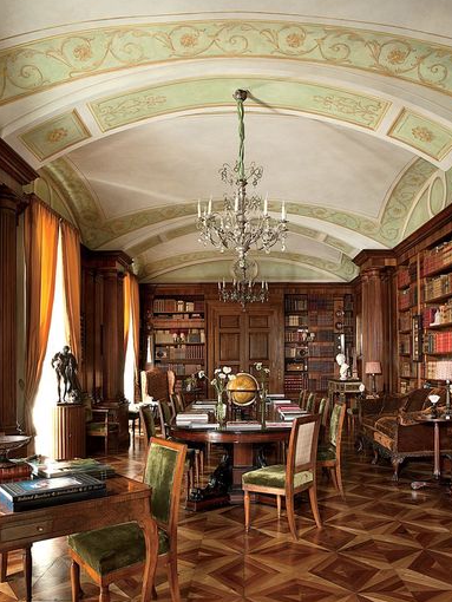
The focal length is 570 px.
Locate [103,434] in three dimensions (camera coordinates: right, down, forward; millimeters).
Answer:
(-1763, 1928, 8191)

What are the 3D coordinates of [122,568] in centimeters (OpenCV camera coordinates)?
(-50, 128, 271)

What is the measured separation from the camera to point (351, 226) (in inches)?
371

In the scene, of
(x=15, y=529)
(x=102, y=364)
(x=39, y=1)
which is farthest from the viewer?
(x=102, y=364)

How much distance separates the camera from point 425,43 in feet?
14.2

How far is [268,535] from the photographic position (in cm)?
444

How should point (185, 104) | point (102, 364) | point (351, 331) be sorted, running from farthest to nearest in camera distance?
1. point (351, 331)
2. point (102, 364)
3. point (185, 104)

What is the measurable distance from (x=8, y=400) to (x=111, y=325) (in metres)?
4.50

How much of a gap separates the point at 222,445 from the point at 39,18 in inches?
179

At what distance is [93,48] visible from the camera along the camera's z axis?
444 centimetres

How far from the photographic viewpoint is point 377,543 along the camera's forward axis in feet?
13.8

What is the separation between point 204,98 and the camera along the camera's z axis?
5411 mm

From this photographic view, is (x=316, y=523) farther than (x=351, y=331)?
No

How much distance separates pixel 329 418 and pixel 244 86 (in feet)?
11.7

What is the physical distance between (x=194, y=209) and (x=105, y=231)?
4.86 ft

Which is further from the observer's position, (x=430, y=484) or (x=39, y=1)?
(x=430, y=484)

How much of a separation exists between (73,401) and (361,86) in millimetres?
4865

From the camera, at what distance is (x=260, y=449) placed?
20.8 feet

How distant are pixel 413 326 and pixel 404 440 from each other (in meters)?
2.61

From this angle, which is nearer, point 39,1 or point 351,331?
point 39,1

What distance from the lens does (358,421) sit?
874cm

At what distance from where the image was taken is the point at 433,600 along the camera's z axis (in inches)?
126

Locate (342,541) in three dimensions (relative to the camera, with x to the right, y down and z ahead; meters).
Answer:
(0.89, 1.83, 4.27)
